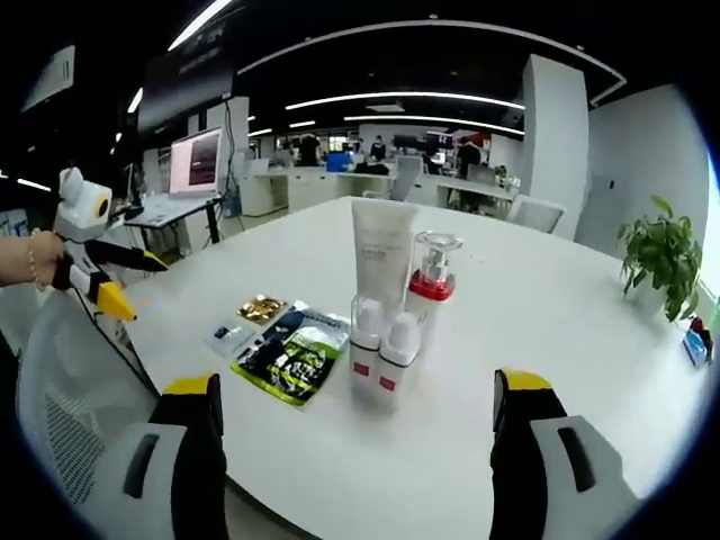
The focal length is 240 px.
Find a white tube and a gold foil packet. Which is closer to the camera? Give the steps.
White tube: pixel (380, 222), depth ≈ 20.6 cm
Gold foil packet: pixel (261, 309), depth ≈ 37.1 cm
Comparison: 20.6 < 37.1
Closer: white tube
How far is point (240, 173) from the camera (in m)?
3.247
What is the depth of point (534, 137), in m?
1.750
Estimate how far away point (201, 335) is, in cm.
30.4
